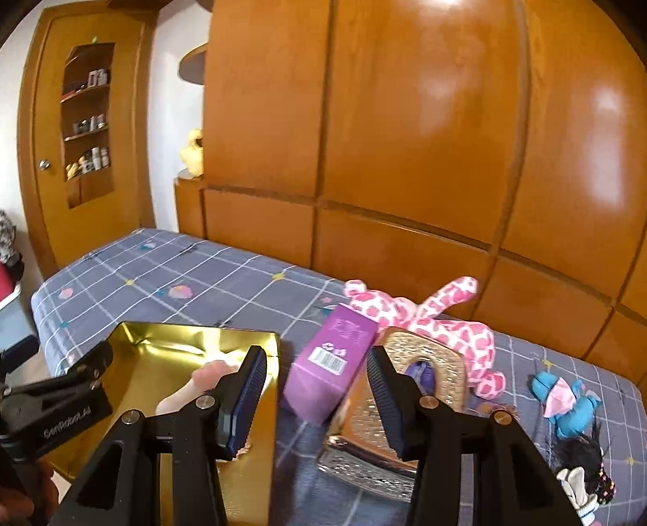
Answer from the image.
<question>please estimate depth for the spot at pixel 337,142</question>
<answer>491 millimetres.</answer>
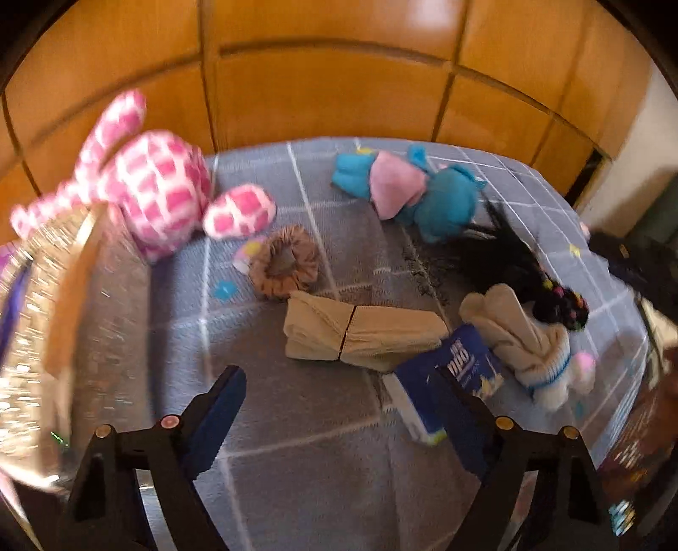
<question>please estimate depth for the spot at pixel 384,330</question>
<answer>162 millimetres.</answer>
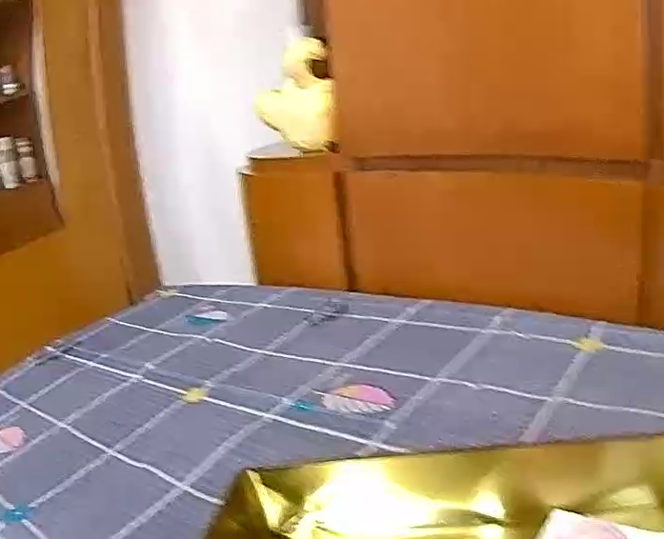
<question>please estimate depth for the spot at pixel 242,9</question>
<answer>1475 millimetres.</answer>
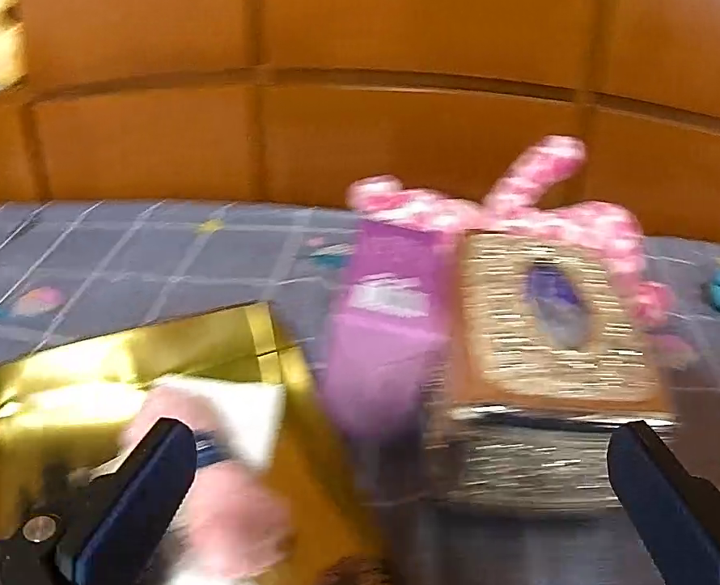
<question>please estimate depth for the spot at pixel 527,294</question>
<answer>272 millimetres.</answer>
